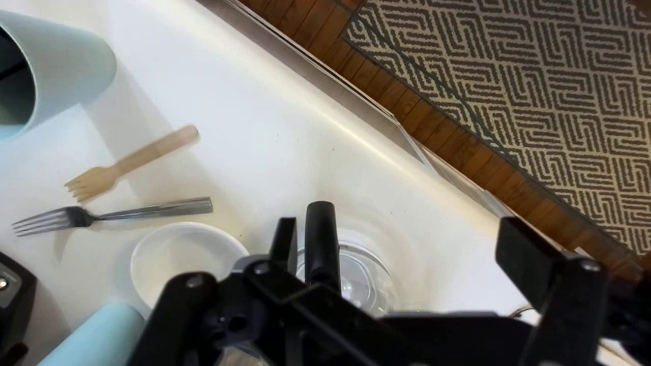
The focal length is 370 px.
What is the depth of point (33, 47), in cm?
23.9
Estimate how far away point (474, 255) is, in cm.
43.6
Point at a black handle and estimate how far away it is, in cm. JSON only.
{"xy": [322, 240], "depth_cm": 31.5}
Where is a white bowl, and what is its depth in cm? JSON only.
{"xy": [186, 247], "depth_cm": 42.8}
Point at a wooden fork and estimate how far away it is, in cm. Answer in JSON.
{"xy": [93, 183], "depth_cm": 39.7}
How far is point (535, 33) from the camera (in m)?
1.20
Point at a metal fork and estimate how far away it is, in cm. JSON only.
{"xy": [71, 216], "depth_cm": 41.0}
